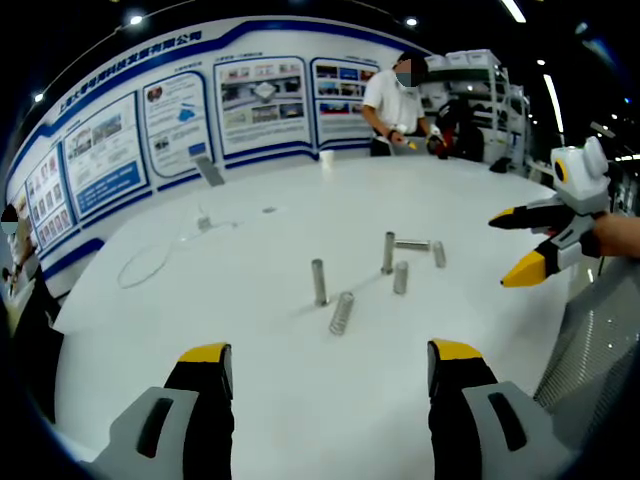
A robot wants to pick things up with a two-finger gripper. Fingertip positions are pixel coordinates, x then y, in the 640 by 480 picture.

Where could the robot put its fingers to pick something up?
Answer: [[374, 263], [408, 253]]

